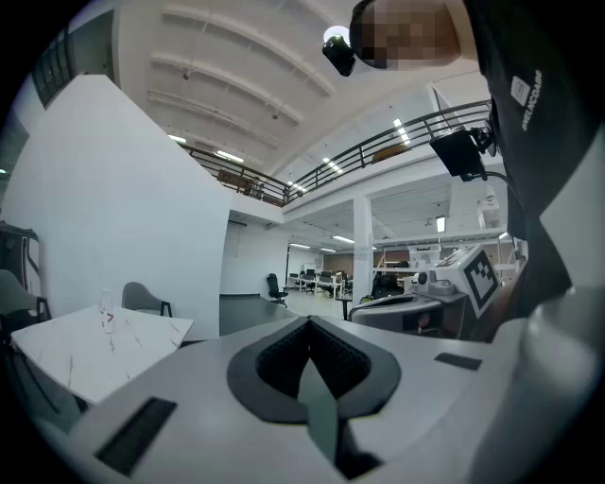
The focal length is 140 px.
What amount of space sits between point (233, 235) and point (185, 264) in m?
3.022

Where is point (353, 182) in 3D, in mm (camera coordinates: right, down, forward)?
(856, -1090, 2279)

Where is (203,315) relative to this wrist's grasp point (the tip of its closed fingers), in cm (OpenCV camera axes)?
(-121.8, 79.3, 129.3)

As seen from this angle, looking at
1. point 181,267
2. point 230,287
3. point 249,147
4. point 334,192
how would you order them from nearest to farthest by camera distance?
point 181,267
point 334,192
point 230,287
point 249,147

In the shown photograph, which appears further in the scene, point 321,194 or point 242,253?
point 242,253

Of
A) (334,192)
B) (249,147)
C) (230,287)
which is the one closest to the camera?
(334,192)

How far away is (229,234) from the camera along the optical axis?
4.084m

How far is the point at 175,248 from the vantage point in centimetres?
125.2

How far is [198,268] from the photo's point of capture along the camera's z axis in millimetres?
1428

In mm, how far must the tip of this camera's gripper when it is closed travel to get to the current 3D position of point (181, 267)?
1823

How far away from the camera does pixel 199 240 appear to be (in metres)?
1.452

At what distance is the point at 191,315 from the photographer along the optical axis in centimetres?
129.8

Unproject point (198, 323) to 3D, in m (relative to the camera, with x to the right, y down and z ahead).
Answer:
(-1.265, 0.940, 1.336)

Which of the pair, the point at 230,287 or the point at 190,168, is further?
the point at 230,287

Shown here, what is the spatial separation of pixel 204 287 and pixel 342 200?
2.525m

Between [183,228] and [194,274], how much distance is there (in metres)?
0.545

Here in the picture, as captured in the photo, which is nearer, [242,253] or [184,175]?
[184,175]

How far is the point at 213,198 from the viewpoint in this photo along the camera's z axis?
61.43 inches

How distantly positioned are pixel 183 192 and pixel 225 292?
3.420 metres

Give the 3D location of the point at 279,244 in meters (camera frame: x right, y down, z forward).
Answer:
(-0.922, -0.036, 5.273)

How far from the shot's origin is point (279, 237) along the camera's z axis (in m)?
5.284

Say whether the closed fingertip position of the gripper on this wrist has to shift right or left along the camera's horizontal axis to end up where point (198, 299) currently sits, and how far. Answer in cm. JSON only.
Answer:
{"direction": "left", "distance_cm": 125.1}

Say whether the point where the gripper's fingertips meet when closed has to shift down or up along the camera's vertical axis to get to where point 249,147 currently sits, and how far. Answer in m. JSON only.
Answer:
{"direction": "up", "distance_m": 4.222}

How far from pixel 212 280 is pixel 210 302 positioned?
10.77 inches

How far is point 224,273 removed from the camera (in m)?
3.915

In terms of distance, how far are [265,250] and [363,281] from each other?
367.1 cm

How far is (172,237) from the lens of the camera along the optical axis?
1.234m
